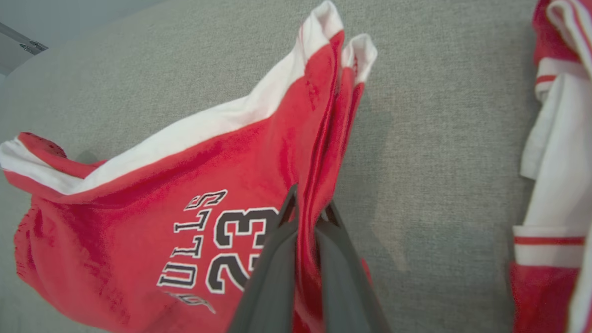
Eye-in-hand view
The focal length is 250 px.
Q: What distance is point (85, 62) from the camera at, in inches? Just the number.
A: 11.8
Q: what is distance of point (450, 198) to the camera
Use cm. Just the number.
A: 12.5
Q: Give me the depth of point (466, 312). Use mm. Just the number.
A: 110
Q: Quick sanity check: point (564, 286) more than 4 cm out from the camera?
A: yes
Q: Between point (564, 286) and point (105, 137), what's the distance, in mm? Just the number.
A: 327
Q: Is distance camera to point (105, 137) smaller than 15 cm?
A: no
